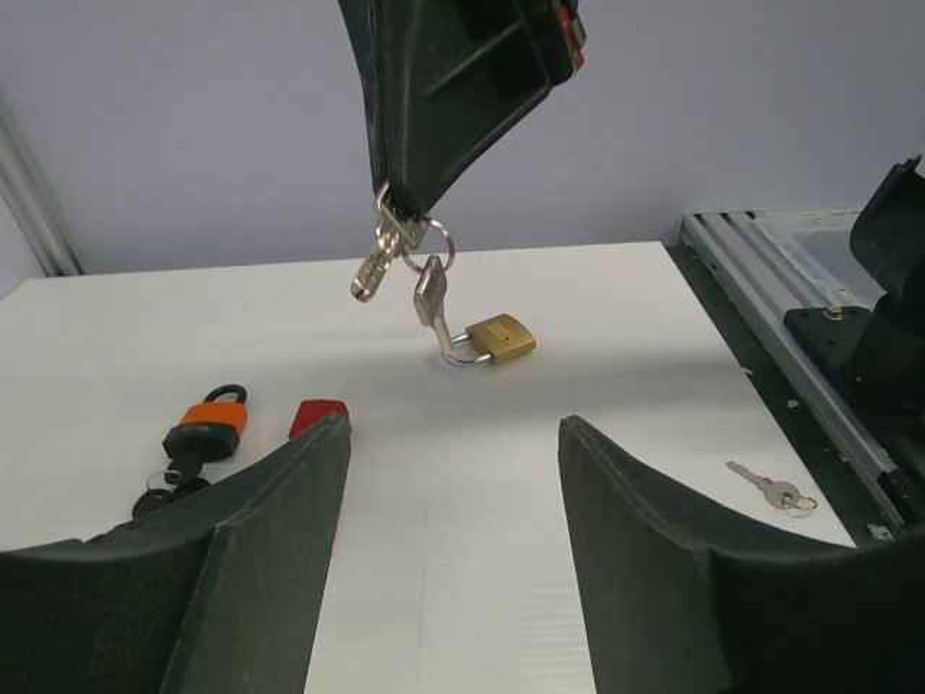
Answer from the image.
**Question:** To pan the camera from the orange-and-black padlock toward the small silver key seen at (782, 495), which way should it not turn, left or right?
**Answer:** left

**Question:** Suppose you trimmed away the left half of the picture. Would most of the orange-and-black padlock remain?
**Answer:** no

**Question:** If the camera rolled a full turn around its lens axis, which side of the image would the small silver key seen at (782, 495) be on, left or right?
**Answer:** right

